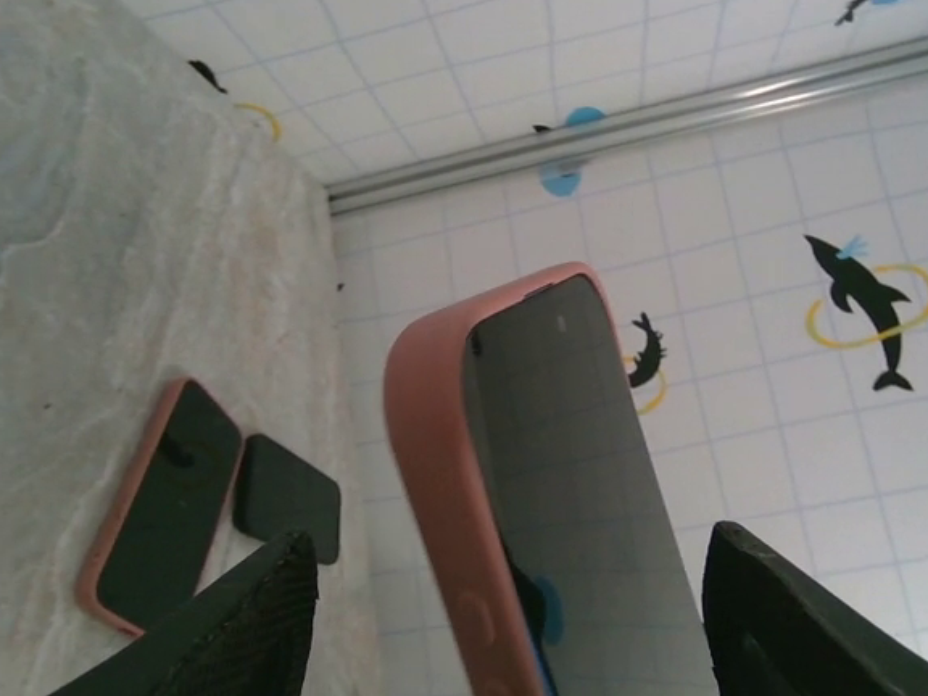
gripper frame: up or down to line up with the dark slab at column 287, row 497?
Down

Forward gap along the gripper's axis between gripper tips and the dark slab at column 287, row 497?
0.308 meters

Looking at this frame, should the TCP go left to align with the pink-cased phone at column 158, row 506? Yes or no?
Yes

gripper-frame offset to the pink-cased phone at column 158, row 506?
Left by 0.195 meters; down by 0.171 meters; forward by 0.199 meters

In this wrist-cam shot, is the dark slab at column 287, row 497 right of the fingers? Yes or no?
No

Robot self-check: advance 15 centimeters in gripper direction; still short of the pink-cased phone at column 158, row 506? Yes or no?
Yes

